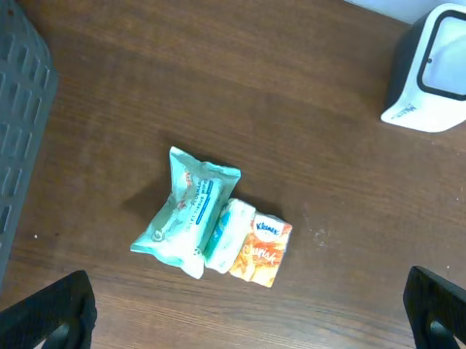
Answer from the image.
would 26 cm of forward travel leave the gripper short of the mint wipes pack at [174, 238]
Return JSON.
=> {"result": false}
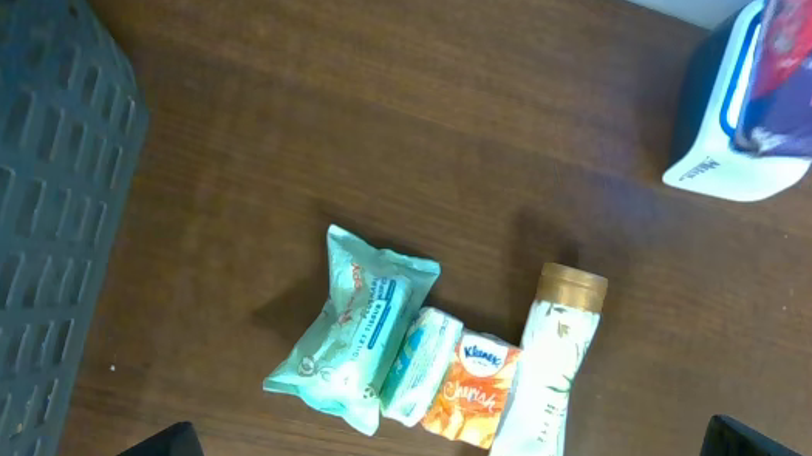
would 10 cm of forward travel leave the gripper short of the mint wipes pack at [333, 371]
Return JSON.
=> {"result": true}
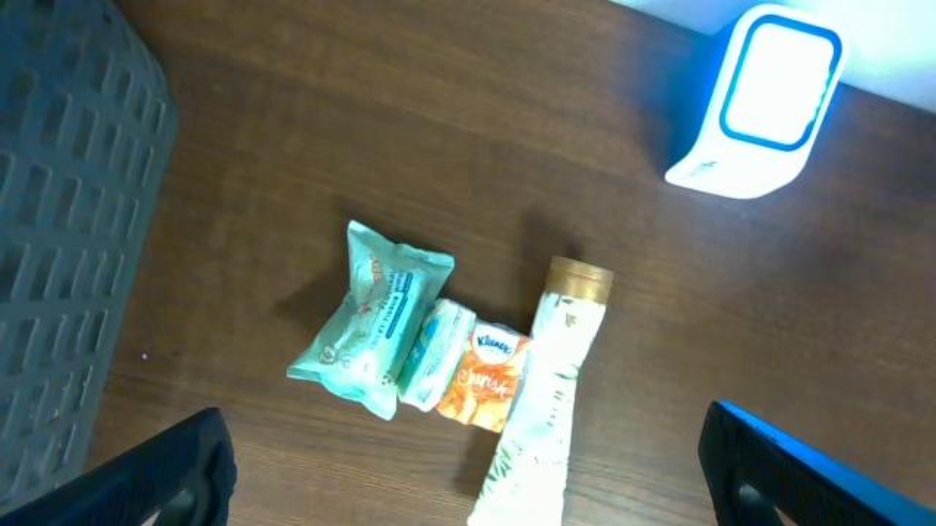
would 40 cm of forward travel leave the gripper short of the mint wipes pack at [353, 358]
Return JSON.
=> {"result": false}
